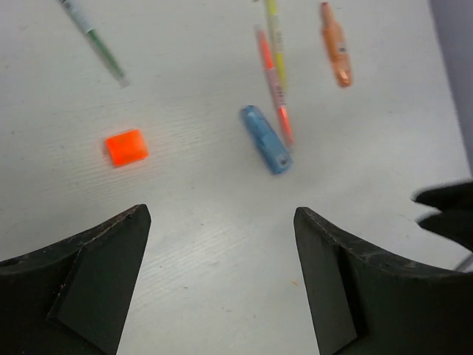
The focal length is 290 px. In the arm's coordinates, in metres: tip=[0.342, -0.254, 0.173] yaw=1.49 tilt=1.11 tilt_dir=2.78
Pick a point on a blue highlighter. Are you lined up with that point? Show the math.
Blue highlighter: pixel (264, 140)
Going straight down, the gripper lands at: (151, 218)
Gap right in the picture: about 0.117 m
Gap up in the picture: about 0.088 m
Picture right, in the arm's axes = (cos(yaw), sin(yaw)) = (cos(1.49), sin(1.49)) = (0.081, 0.997)
Picture up, in the arm's axes = (-sin(yaw), cos(yaw)) = (-0.997, 0.081)
Move = gap right * picture right + gap up * picture up = 0.117 * (0.081, 0.997) + 0.088 * (-0.997, 0.081) = (-0.078, 0.124) m
Target = tip + move = (0.342, -0.254) + (-0.078, 0.124) = (0.264, -0.130) m
Distance to move = sqrt((-0.078)^2 + 0.124^2) = 0.146 m
Lined up (within 0.02 m)? 0.146 >= 0.02, so no
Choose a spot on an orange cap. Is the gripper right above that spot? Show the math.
Orange cap: pixel (126, 146)
Going straight down, the gripper lands at: (151, 218)
Gap right in the picture: about -0.029 m
Gap up in the picture: about 0.063 m
Picture right, in the arm's axes = (cos(yaw), sin(yaw)) = (cos(1.49), sin(1.49)) = (0.081, 0.997)
Picture up, in the arm's axes = (-sin(yaw), cos(yaw)) = (-0.997, 0.081)
Move = gap right * picture right + gap up * picture up = -0.029 * (0.081, 0.997) + 0.063 * (-0.997, 0.081) = (-0.065, -0.024) m
Target = tip + move = (0.342, -0.254) + (-0.065, -0.024) = (0.277, -0.278) m
Distance to move = sqrt((-0.065)^2 + (-0.024)^2) = 0.069 m
Lined up (within 0.02 m)? 0.069 >= 0.02, so no
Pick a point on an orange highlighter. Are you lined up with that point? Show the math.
Orange highlighter: pixel (336, 52)
Going straight down, the gripper lands at: (151, 218)
Gap right in the picture: about 0.242 m
Gap up in the picture: about 0.233 m
Picture right, in the arm's axes = (cos(yaw), sin(yaw)) = (cos(1.49), sin(1.49)) = (0.081, 0.997)
Picture up, in the arm's axes = (-sin(yaw), cos(yaw)) = (-0.997, 0.081)
Move = gap right * picture right + gap up * picture up = 0.242 * (0.081, 0.997) + 0.233 * (-0.997, 0.081) = (-0.213, 0.260) m
Target = tip + move = (0.342, -0.254) + (-0.213, 0.260) = (0.129, 0.006) m
Distance to move = sqrt((-0.213)^2 + 0.260^2) = 0.336 m
Lined up (within 0.02 m)? 0.336 >= 0.02, so no
